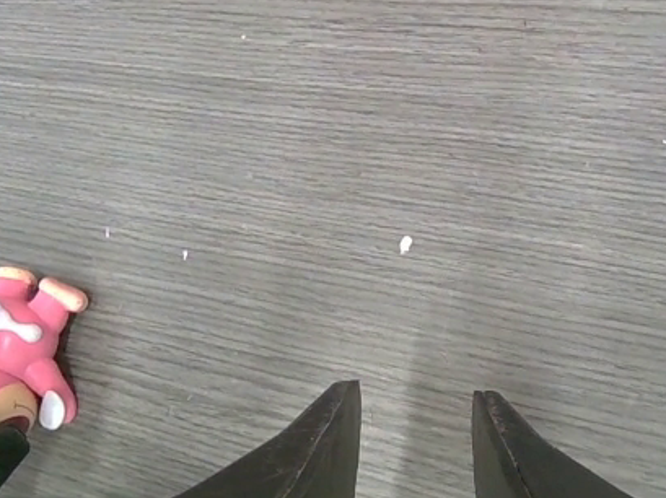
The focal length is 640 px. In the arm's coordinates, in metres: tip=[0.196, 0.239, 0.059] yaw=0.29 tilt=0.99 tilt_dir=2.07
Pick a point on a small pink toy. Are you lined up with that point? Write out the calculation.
Small pink toy: at (4, 368)
Spot straight below the gripper: (460, 403)
Offset right in the picture ≈ -0.150 m
Offset up in the picture ≈ 0.009 m
Picture right, in the arm's axes = (cos(yaw), sin(yaw)) = (cos(0.29), sin(0.29)) = (0.958, 0.286)
Picture up, in the arm's axes = (-sin(yaw), cos(yaw)) = (-0.286, 0.958)
Move = offset right * picture right + offset up * picture up = -0.150 * (0.958, 0.286) + 0.009 * (-0.286, 0.958) = (-0.146, -0.034) m
Goal = tip + move = (0.196, 0.239) + (-0.146, -0.034) = (0.050, 0.205) m
Length of the move = sqrt((-0.146)^2 + (-0.034)^2) = 0.150 m
Lined up (within 0.02 m)? 0.150 >= 0.02, so no
